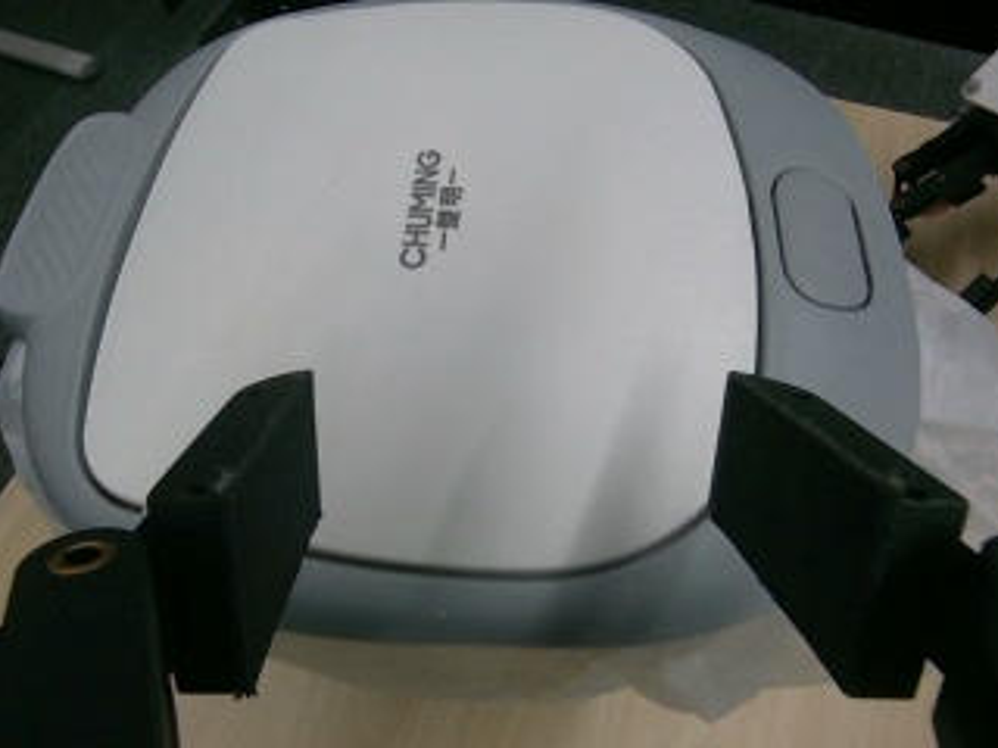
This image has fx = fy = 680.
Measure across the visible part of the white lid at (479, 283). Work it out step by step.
Real size ≈ 15.0 cm
Edges: (137, 231), (754, 325)
Size in pixels = √((754 - 137)² + (325 - 231)²) = 624 px
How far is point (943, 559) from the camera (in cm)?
6.8
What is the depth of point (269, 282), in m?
0.16
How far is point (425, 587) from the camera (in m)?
0.13
